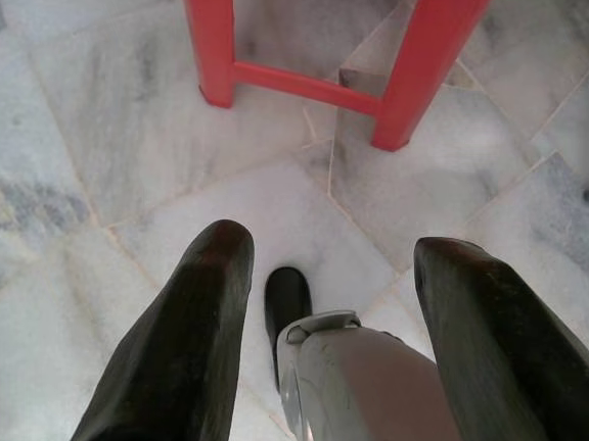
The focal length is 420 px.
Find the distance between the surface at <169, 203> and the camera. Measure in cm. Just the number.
64.1

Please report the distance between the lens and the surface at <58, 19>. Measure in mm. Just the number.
667

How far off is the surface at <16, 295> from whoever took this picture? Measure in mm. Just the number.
625

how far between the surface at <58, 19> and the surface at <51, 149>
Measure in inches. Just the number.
8.3

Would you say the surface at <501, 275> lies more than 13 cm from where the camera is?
No

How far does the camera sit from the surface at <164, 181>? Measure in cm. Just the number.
64.4

